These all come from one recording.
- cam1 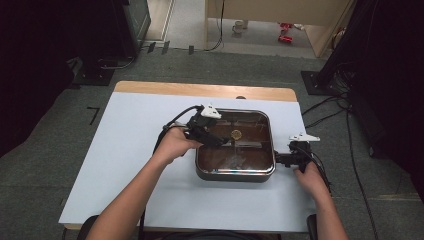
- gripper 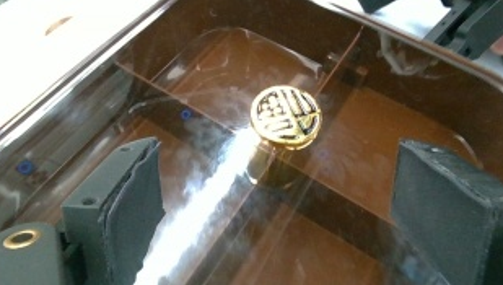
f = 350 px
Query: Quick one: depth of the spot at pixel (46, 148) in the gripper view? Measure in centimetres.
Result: 21.8 cm.
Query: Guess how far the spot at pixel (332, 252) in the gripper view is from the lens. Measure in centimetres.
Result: 22.4 cm.
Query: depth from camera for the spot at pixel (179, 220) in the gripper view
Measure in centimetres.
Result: 22.9 cm.
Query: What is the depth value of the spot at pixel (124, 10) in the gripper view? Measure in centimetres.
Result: 35.6 cm.
